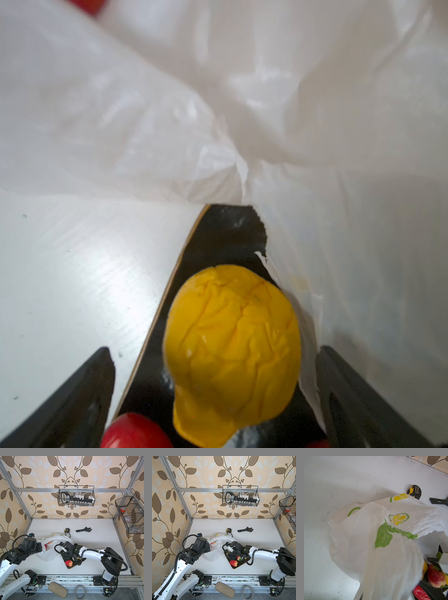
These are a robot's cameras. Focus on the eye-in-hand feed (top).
How close are the fingertips to the yellow fruit at (232, 340), distance-wise?

1.0 centimeters

